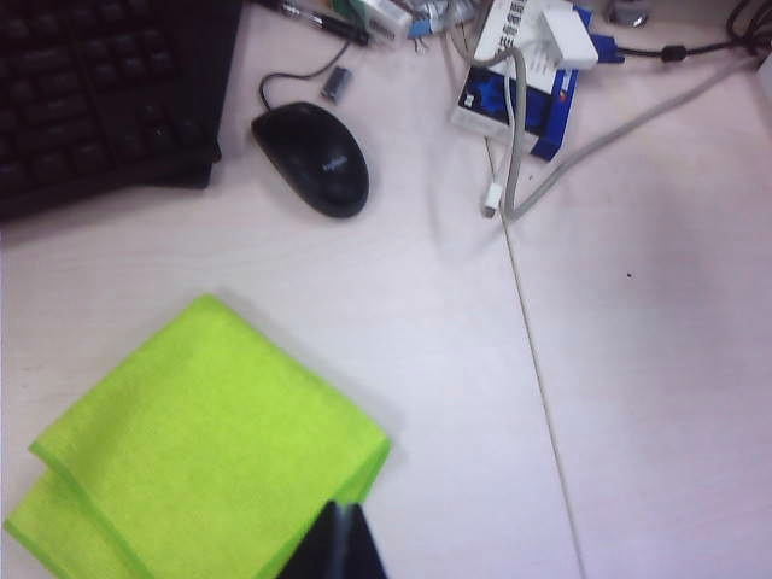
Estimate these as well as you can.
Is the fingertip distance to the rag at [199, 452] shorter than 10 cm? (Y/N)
N

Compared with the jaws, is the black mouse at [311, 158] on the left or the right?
left

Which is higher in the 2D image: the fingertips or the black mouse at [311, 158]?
the black mouse at [311, 158]

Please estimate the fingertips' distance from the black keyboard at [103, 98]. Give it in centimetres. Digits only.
37.7

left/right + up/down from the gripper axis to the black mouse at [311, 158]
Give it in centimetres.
5.6 left, 3.0 down

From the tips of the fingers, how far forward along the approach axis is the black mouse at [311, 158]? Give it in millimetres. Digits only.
331

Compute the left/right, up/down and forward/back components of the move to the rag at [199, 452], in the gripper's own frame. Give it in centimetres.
10.7 left, 16.0 down, 17.0 forward

